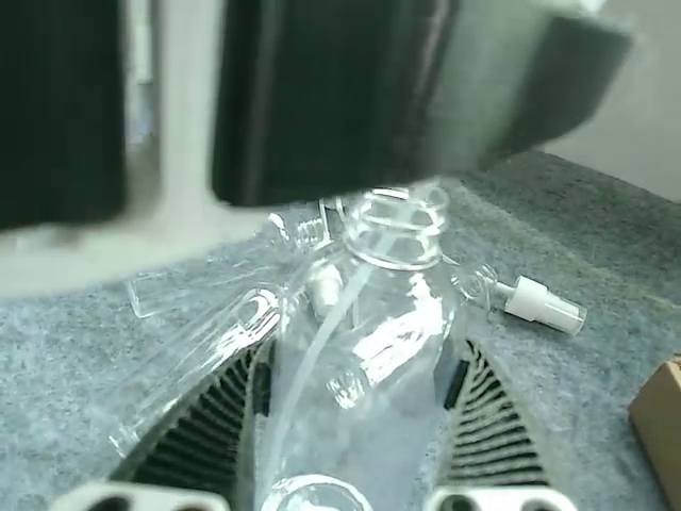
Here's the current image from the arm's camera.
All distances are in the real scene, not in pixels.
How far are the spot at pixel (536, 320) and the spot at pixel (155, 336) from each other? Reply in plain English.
The spot at pixel (155, 336) lies at a distance from the spot at pixel (536, 320) of about 8.3 inches.

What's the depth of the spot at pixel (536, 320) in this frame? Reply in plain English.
The camera sees the spot at pixel (536, 320) at a depth of 11.1 inches.

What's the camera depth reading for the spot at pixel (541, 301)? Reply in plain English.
Measured from the camera, the spot at pixel (541, 301) is 10.5 inches away.

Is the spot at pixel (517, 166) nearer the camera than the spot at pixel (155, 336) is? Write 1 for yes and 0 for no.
0

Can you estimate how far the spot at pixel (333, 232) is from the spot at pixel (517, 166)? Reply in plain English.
A string stretched from the spot at pixel (517, 166) to the spot at pixel (333, 232) would measure 7.6 inches.

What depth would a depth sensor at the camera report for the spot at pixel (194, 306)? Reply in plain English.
In this image, the depth of the spot at pixel (194, 306) is roughly 10.4 inches.

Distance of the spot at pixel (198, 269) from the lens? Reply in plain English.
Seen from the camera, the spot at pixel (198, 269) lies at a depth of 11.2 inches.

